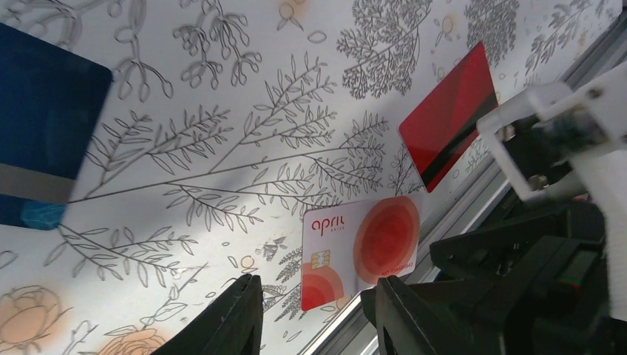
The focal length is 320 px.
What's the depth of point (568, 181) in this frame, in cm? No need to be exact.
10 cm.
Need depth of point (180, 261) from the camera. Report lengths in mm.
124 mm.
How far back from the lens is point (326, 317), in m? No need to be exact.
0.17 m.
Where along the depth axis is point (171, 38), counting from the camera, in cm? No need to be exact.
11 cm.
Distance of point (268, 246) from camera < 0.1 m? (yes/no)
No.
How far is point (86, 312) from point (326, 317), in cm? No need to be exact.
11 cm.
